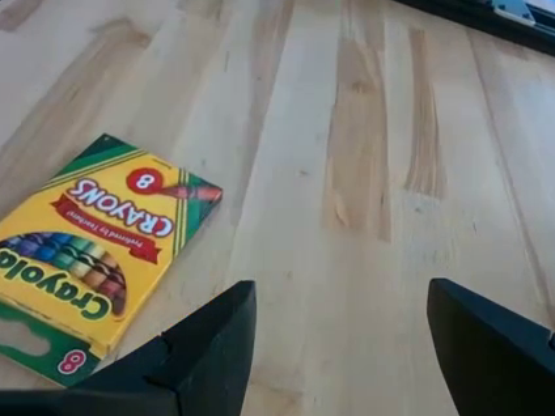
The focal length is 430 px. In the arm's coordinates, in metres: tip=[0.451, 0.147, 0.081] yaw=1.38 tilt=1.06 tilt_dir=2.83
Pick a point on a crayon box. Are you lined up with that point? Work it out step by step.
Crayon box: pixel (47, 287)
Going straight down, the gripper lands at: (291, 410)
Error right in the picture ≈ -0.102 m
Error up in the picture ≈ 0.034 m
Picture right, in the arm's axes = (cos(yaw), sin(yaw)) = (cos(1.38), sin(1.38)) = (0.190, 0.982)
Picture up, in the arm's axes = (-sin(yaw), cos(yaw)) = (-0.982, 0.190)
Move = error right × picture right + error up × picture up = -0.102 × (0.190, 0.982) + 0.034 × (-0.982, 0.190) = (-0.053, -0.094) m
Goal = tip + move = (0.451, 0.147) + (-0.053, -0.094) = (0.398, 0.053) m
Distance to move = √((-0.053)² + (-0.094)²) = 0.108 m
Lined up (within 0.02 m)? 0.108 ≥ 0.02, so no
